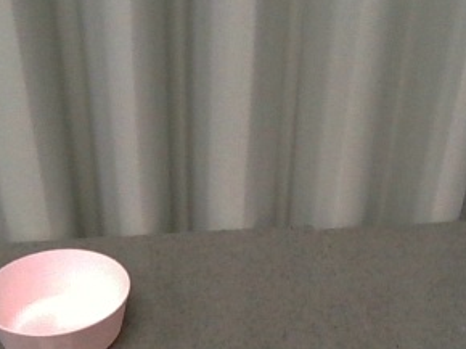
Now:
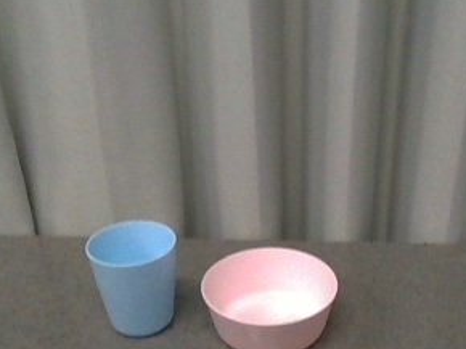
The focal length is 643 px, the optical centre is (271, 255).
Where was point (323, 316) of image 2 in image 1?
[118, 316]
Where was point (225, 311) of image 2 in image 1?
[8, 324]
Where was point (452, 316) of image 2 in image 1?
[250, 301]
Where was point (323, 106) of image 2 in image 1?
[105, 97]
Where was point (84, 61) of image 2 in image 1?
out of view
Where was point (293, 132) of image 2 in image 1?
[75, 125]
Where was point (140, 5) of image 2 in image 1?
out of view
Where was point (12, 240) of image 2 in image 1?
out of view
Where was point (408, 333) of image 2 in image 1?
[207, 324]
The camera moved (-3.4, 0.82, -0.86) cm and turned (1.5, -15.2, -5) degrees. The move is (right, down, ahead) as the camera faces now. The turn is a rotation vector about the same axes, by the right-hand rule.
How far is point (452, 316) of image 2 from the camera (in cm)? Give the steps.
Same point in image 1: (250, 301)
Lens distortion: small
With the camera's turn undone = (250, 301) rotated by (-1.5, 15.2, 5) degrees = (418, 325)
Disparity in x = 418 - 452 = -34 px
Pixels from centre = 418 - 271 = 147 px
Depth = (focal length * move right - pixels from centre * move ahead) / disparity = (643 * (-3.4) - 147 * (-0.86)) / (-34) = (-2186.2 - (-126.42)) / (-34) = -2059.78 / (-34) = 60.6 cm
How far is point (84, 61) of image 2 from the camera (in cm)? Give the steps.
Same point in image 1: out of view, so can't triangulate
Estimated depth: about 62.3 cm
